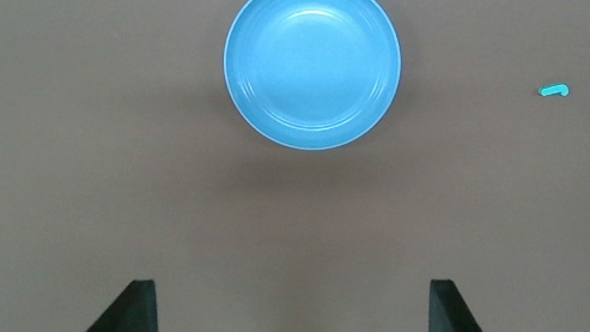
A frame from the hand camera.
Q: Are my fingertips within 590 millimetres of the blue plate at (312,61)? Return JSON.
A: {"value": true}
